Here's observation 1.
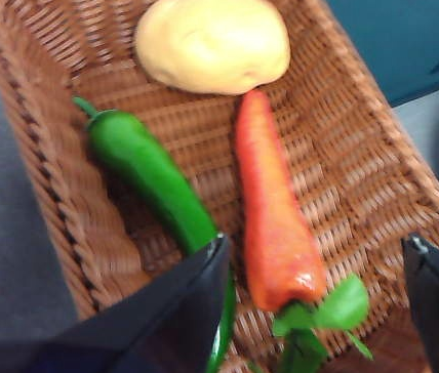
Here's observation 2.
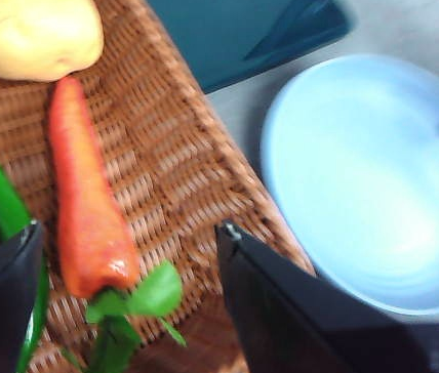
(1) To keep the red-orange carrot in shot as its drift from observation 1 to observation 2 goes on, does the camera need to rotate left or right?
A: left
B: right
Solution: A
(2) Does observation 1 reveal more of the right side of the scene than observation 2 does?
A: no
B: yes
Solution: A
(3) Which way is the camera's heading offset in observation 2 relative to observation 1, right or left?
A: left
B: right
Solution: B
